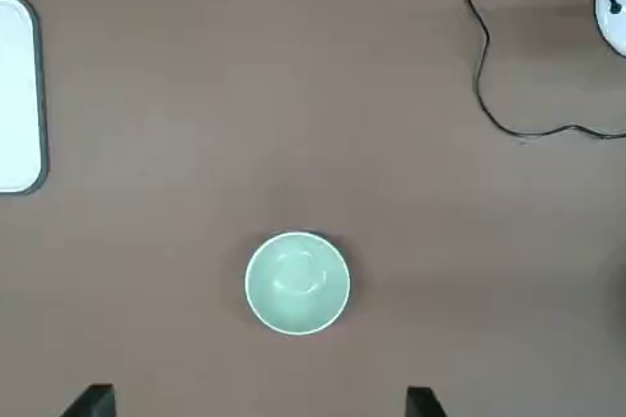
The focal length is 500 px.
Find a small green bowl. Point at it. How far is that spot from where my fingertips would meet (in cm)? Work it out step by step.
Where the fingertips would meet: at (263, 394), depth: about 15.6 cm
Small green bowl: at (297, 275), depth: about 61.0 cm
Forward = object depth - fingertip depth = 61.0 - 15.6 = 45.4 cm
Right of the fingertips: about 1.7 cm
Down from the fingertips: about -0.1 cm
Total distance = sqrt(forward^2 + right^2 + down^2) = sqrt(45.4^2 + 1.7^2 + (-0.1)^2) = 45.4 cm
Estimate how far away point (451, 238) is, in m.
0.61
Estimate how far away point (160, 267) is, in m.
0.63
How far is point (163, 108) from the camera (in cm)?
60.8
